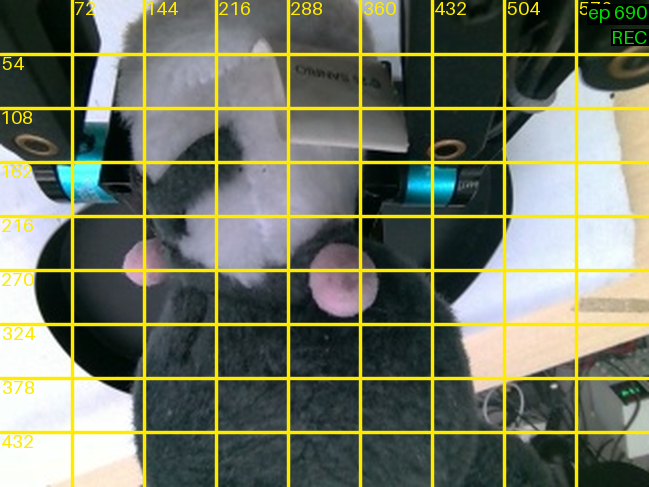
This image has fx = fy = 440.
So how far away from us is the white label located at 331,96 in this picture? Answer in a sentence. The depth of the white label located at 331,96 is 2.8 inches.
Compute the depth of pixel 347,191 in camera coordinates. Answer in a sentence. The distance between the camera and pixel 347,191 comes out to 3.1 inches.
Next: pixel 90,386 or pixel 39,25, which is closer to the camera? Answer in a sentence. For pixel 90,386 versus pixel 39,25, closer to the camera is pixel 39,25.
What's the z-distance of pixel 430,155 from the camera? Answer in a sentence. The camera sees pixel 430,155 at a depth of 3.0 inches.
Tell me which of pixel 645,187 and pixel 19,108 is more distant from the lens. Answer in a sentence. Of pixel 645,187 and pixel 19,108, the one farther from the camera is pixel 645,187.
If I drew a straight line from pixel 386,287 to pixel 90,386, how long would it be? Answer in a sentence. From pixel 386,287 to pixel 90,386 it is 13.5 inches.
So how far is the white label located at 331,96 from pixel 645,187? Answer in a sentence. A straight line from the white label located at 331,96 to pixel 645,187 would be 12.5 inches long.
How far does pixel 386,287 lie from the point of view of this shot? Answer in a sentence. Pixel 386,287 appears at a camera distance of 2.9 inches.
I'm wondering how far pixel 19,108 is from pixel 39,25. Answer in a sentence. The 3D distance between pixel 39,25 and pixel 19,108 comes to 0.5 inches.
